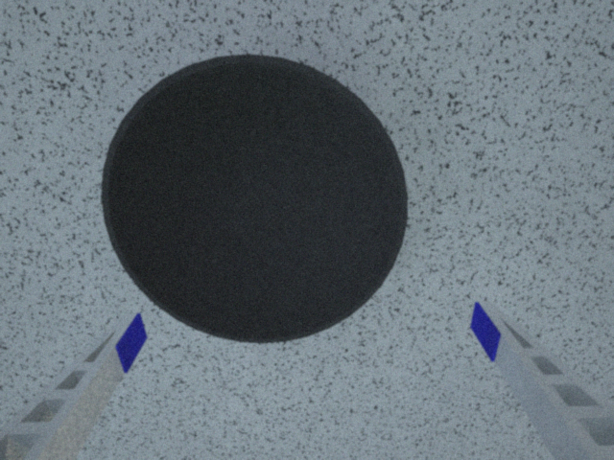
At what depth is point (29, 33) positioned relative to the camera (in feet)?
0.599

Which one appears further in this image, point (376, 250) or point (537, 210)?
point (537, 210)

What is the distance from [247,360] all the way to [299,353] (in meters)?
0.039

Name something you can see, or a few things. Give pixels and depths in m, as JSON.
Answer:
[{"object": "bowl", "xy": [254, 198], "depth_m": 0.214}]

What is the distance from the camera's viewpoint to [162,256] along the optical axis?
0.629 feet

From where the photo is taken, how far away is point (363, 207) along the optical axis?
197 mm

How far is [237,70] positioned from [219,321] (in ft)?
0.406

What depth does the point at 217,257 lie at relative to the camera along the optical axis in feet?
0.703

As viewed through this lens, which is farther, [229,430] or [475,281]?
[229,430]

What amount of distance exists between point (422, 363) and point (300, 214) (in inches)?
5.90

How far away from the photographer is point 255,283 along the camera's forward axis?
21.5 centimetres

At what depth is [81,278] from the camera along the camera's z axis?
23.5 centimetres

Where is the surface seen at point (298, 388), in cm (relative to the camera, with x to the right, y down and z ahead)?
(-0.6, 12.1, 27.5)

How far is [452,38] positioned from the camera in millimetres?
188

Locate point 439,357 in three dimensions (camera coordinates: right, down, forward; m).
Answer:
(0.098, 0.095, 0.267)

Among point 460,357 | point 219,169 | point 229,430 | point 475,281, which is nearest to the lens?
point 219,169

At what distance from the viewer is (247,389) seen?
0.274m

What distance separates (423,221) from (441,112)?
2.57 inches
